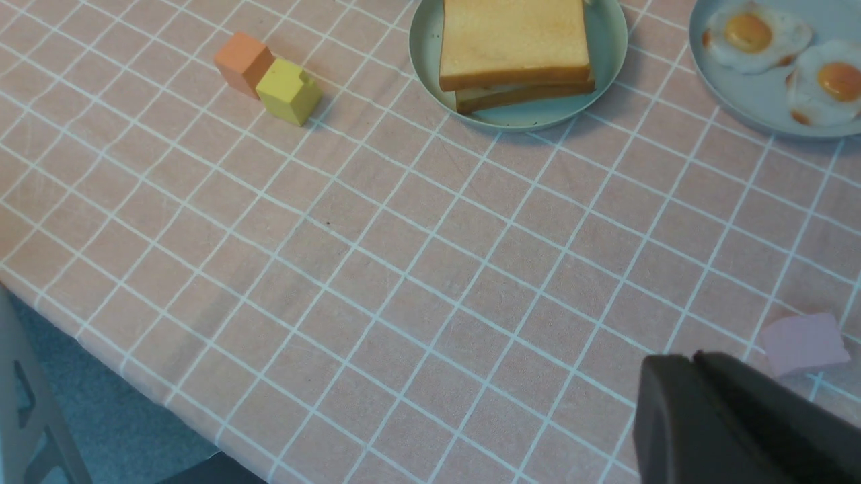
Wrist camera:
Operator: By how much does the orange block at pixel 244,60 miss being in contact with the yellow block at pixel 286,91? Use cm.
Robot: Roughly 1 cm.
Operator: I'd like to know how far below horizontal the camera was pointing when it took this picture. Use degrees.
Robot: Roughly 66°.
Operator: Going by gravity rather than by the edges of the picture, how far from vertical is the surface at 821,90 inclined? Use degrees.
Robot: Roughly 85°.
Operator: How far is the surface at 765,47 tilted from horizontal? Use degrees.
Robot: Roughly 7°.
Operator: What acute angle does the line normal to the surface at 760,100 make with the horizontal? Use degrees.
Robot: Roughly 89°.
